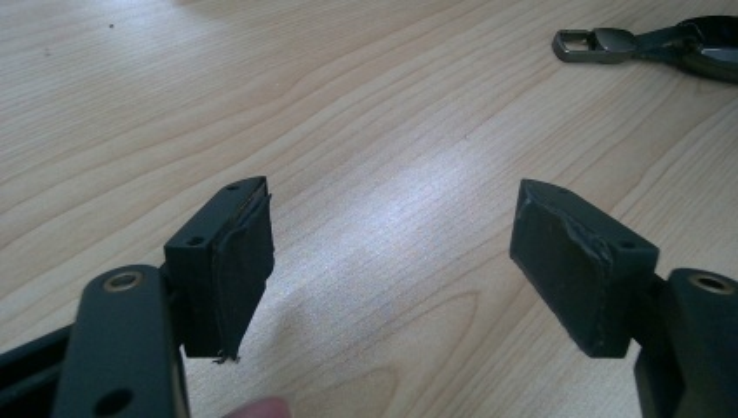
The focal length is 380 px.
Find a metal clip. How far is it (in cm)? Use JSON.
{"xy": [611, 44], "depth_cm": 20.1}
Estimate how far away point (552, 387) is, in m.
0.119
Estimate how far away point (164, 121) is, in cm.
16.2
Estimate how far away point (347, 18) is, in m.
0.209
